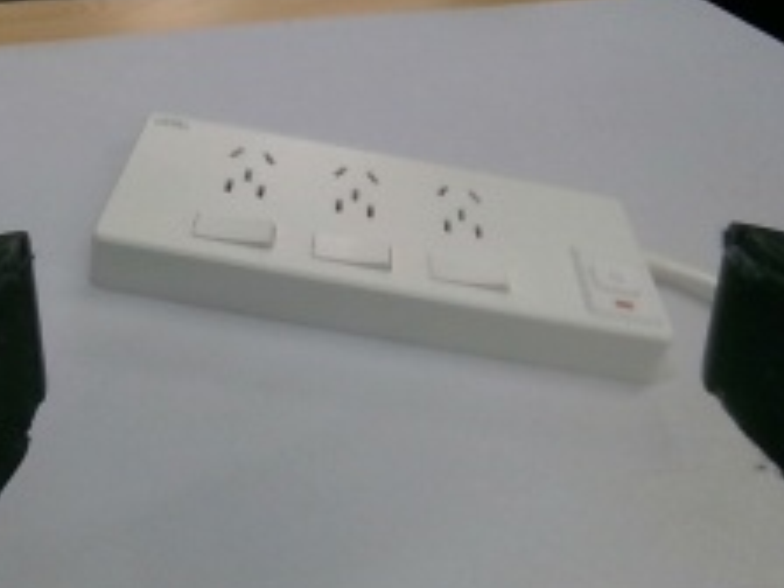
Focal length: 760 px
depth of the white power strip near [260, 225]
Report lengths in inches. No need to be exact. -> 11 in.
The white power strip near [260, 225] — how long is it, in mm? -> 210 mm.
